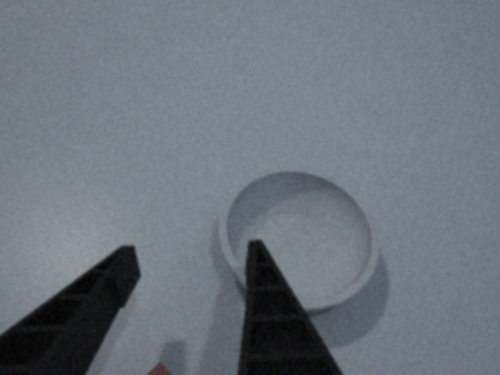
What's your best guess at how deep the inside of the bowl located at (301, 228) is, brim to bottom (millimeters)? 22 mm
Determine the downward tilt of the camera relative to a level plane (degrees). 52 degrees
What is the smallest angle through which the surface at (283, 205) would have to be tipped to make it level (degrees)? 33 degrees
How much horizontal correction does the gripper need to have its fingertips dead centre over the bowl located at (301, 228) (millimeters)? 64 mm
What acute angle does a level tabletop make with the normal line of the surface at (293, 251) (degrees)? 90 degrees
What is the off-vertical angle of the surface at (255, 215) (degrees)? 55 degrees
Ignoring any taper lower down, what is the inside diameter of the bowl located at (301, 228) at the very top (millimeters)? 83 mm
